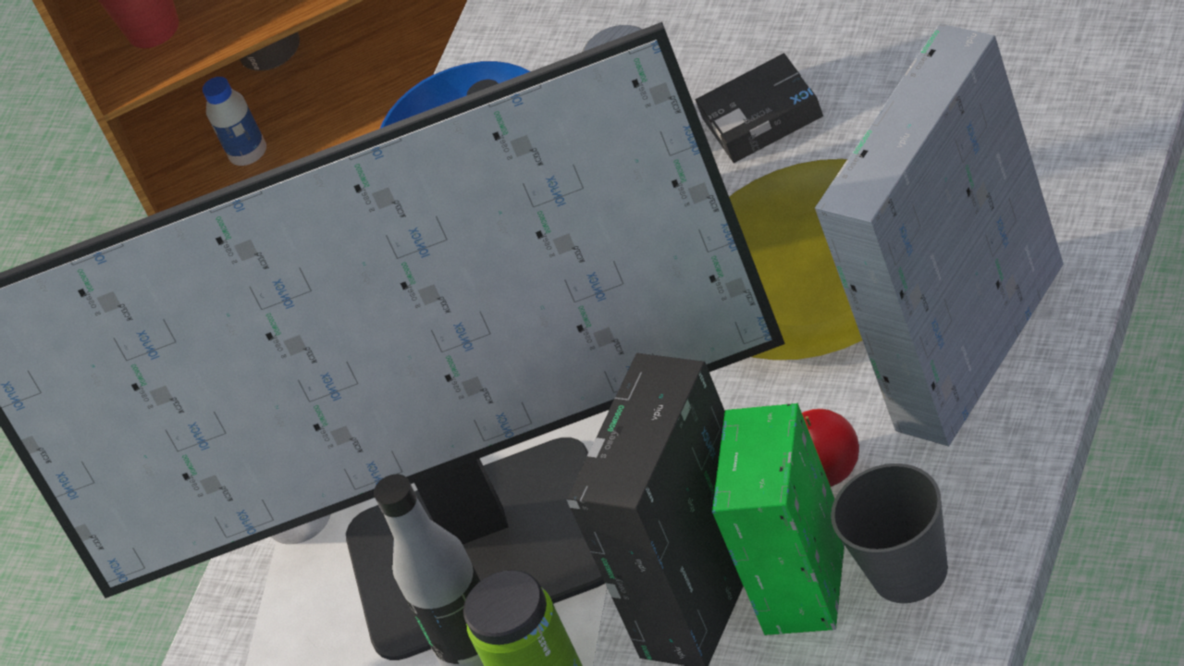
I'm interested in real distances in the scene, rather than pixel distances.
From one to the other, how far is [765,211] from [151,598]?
44.92 inches

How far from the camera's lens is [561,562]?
3.35m

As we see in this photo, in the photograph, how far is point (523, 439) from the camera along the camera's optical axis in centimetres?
331.3

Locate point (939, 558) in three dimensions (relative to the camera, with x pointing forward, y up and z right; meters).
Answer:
(3.210, -0.179, 0.276)

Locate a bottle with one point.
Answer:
[429, 572]

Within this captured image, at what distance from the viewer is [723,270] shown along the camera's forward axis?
3.23 m

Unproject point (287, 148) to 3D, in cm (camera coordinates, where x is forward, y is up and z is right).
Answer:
(452.5, 20.7, -34.1)

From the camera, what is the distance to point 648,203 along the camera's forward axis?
3.16 metres

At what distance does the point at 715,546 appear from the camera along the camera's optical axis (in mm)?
3236

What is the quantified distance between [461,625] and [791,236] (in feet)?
1.70

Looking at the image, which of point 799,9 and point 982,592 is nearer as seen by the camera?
point 982,592

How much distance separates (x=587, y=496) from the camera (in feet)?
10.24

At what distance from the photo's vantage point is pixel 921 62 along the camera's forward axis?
3.23 m

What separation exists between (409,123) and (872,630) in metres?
0.56

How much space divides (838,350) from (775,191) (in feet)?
0.69

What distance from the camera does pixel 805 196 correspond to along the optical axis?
11.659ft

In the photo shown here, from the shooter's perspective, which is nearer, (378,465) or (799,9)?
(378,465)

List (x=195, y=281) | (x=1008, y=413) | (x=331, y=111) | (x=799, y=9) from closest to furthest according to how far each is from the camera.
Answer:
1. (x=195, y=281)
2. (x=1008, y=413)
3. (x=799, y=9)
4. (x=331, y=111)
